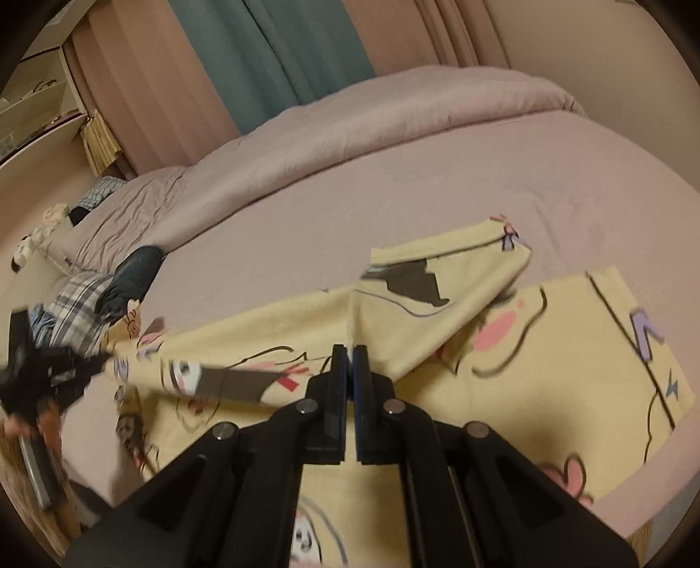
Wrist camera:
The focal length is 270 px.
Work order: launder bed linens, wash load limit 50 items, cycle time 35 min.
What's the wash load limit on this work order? The wash load limit is 50 items.
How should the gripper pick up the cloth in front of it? Pinch an edge and lift gently.
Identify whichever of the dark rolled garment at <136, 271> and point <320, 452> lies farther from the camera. the dark rolled garment at <136, 271>
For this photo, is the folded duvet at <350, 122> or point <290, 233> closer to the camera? point <290, 233>
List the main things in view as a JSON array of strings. ["bed", "duvet", "yellow printed fabric", "curtains", "shelves", "plaid fabric", "dark rolled garment", "gripper"]
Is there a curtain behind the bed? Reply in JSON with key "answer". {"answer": "yes"}
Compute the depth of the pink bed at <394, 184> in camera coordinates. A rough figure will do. 38 cm
